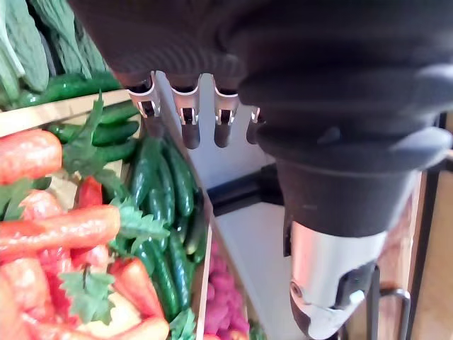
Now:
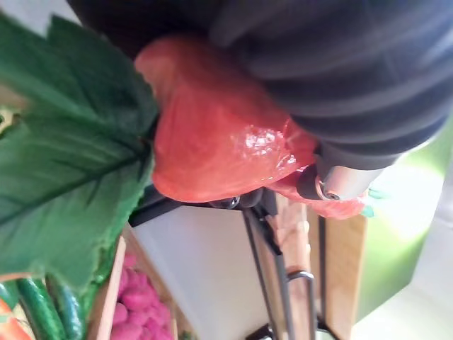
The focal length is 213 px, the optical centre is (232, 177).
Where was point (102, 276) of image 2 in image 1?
[199, 258]
